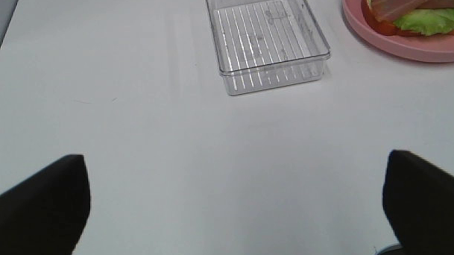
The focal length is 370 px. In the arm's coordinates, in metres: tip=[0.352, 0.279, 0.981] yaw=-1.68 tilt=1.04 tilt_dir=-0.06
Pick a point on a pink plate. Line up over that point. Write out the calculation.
Pink plate: pixel (435, 48)
Going straight down, the gripper lands: below the picture
Error right in the picture ≈ 0.239 m
Error up in the picture ≈ 0.279 m
Picture right, in the arm's axes = (cos(yaw), sin(yaw)) = (cos(-1.68), sin(-1.68)) = (-0.109, -0.994)
Picture up, in the arm's axes = (-sin(yaw), cos(yaw)) = (0.994, -0.109)
Move = error right × picture right + error up × picture up = 0.239 × (-0.109, -0.994) + 0.279 × (0.994, -0.109) = (0.251, -0.268) m
Target = tip + move = (0.352, 0.279) + (0.251, -0.268) = (0.603, 0.011) m
Distance to move = √(0.251² + (-0.268)²) = 0.367 m
Lined up before the move (within 0.02 m)? 0.367 ≥ 0.02, so no
